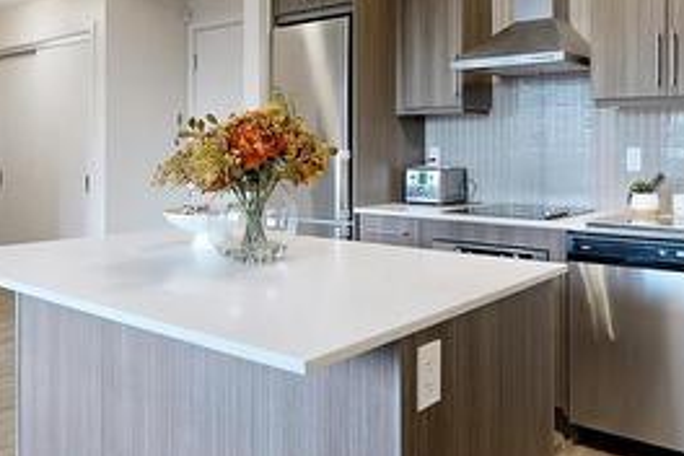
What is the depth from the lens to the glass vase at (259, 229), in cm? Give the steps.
Edges: (210, 223), (297, 223)
Real size across the line of sight ≈ 24.8 cm
Size in the image = 297 − 210 = 87 px
Focal length ≈ 630 px
Depth = focal length × real size / size in the image = 630 × 24.8 / 87 = 179.6 cm
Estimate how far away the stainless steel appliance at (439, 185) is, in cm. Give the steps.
Edges: (403, 184), (469, 187)
Real size across the line of sight ≈ 37.3 cm
Size in the image = √((469 − 403)² + (187 − 184)²) = 66 px
Depth = focal length × real size / size in the image = 630 × 37.3 / 66 = 356.0 cm
